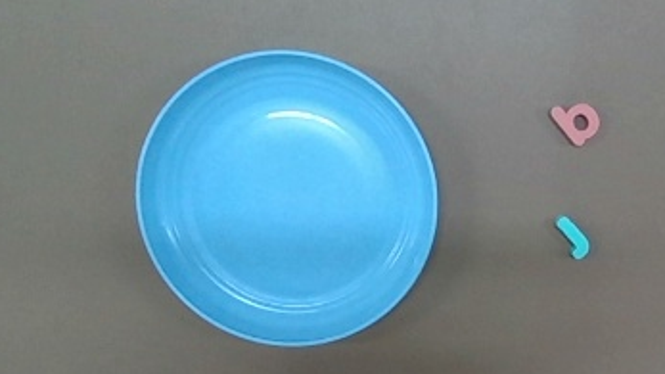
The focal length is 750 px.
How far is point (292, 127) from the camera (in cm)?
50.1
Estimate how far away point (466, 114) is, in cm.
51.0
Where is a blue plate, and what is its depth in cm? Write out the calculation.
Pixel: (290, 183)
Opposite edges: (137, 198), (437, 198)
Apparent span = 437 − 137 = 300 px
Actual span ≈ 19.8 cm
Distance from the camera = focal length × actual span / apparent span = 750 × 19.8 / 300 = 49.5 cm
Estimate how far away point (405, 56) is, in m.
0.498
